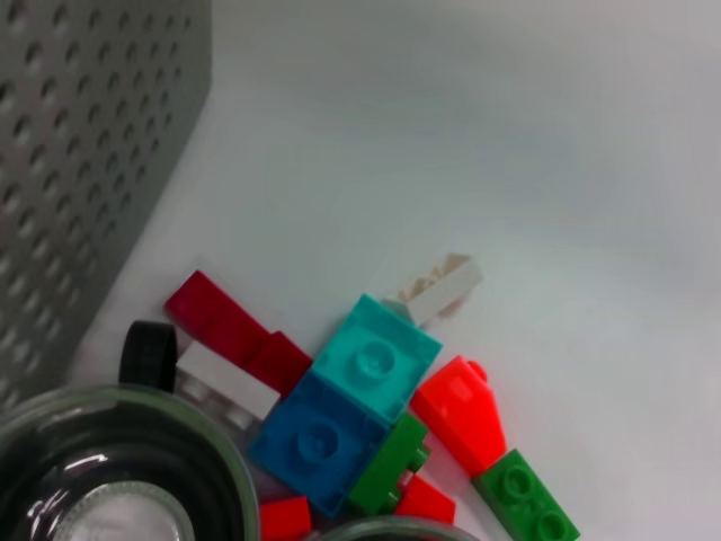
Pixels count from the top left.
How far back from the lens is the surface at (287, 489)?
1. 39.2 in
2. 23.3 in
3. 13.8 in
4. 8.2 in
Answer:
4. 8.2 in
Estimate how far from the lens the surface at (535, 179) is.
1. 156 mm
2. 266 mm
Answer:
2. 266 mm
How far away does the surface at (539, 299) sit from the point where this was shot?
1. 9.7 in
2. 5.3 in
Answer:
1. 9.7 in
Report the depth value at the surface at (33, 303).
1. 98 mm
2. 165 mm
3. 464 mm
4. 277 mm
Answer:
2. 165 mm
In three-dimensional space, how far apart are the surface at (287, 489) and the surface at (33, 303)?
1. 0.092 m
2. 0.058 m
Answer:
1. 0.092 m
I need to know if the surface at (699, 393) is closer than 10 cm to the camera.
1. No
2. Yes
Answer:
1. No
